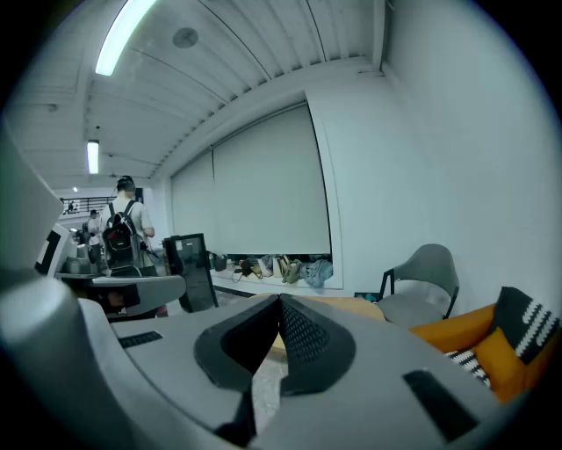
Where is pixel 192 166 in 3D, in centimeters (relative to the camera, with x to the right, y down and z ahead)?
(-192.7, -132.8, 247.2)

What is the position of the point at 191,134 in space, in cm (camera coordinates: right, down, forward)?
(-179.5, -188.2, 208.1)

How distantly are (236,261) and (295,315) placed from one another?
207.0cm

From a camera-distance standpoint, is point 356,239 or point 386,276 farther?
point 356,239

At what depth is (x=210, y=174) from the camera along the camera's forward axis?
2.22m

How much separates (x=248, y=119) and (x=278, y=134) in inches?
24.17

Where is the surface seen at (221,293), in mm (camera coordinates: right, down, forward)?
(-993, 1111, 2012)

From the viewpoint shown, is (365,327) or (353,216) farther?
(353,216)

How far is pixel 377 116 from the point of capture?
0.97m

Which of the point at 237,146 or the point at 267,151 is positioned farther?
the point at 237,146

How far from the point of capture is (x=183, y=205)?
2.66 metres

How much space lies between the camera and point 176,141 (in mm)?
2172

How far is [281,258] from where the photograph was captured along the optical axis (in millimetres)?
1697

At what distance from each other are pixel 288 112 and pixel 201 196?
2104 millimetres

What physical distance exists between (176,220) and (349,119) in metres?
3.86

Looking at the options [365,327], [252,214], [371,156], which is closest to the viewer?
[365,327]

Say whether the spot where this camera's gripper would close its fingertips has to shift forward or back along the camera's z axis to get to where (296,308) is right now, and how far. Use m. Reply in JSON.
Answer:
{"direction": "back", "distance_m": 0.025}

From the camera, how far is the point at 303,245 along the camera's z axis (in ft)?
5.29

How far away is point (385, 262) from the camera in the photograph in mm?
1085

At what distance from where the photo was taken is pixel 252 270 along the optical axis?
180.3 centimetres

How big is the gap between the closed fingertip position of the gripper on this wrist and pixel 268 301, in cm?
1.5

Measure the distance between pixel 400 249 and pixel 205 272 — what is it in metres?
2.12

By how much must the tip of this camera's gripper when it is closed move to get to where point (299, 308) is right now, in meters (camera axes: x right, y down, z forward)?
(0.020, 0.001, -0.026)

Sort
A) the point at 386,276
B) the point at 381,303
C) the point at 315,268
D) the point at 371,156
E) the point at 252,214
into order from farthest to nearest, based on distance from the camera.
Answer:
the point at 252,214, the point at 315,268, the point at 371,156, the point at 386,276, the point at 381,303

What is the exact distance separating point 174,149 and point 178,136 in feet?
1.70

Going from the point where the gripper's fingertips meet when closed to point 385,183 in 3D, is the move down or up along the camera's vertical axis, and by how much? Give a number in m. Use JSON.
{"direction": "up", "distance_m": 0.466}

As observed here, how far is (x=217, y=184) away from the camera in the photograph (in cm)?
214.9
